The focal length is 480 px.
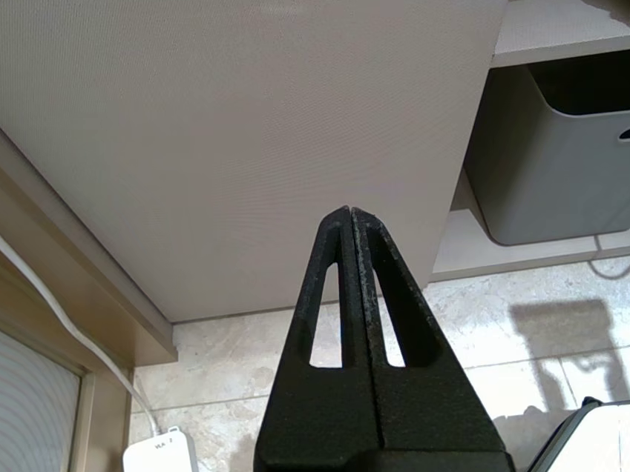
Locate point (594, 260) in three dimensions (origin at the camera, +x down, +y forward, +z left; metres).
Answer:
(0.040, 0.787, -0.453)

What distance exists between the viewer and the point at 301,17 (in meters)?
0.341

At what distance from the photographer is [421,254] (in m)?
0.668

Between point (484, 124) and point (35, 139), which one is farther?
point (484, 124)

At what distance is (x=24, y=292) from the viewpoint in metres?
0.515

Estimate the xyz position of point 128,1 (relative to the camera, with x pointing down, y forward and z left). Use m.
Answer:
(-0.153, 0.314, 0.122)

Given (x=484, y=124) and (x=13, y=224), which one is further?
(x=484, y=124)

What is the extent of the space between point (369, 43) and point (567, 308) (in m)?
0.583

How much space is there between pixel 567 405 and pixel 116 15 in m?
0.730

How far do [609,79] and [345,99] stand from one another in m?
0.544

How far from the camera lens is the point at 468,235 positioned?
783mm

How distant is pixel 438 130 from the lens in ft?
1.513

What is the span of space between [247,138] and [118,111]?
10.9 centimetres

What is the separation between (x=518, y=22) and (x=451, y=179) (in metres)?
0.165

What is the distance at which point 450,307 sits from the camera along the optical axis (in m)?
0.767

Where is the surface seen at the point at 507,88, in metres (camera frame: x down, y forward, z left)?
(-0.179, 0.591, -0.234)

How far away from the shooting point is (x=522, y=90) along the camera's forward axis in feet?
1.822

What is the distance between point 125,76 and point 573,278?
0.720 meters

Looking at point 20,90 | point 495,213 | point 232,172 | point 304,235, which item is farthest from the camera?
point 495,213

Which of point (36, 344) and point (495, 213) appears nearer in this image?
point (36, 344)

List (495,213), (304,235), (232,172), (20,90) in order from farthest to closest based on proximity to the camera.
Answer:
1. (495,213)
2. (304,235)
3. (232,172)
4. (20,90)

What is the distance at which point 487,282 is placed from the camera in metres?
0.784

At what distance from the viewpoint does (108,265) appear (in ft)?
1.838
